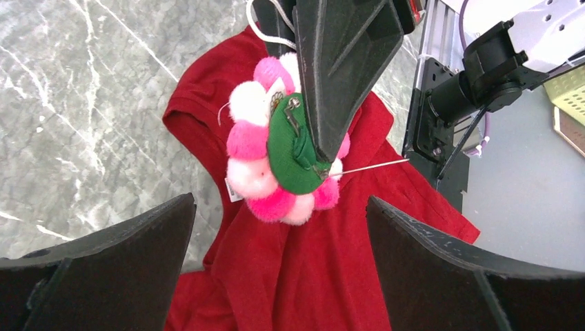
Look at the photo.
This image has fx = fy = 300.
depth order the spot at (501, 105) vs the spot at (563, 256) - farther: The spot at (563, 256)
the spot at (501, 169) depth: 51 centimetres
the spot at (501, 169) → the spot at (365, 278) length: 35 centimetres
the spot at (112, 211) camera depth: 25 centimetres
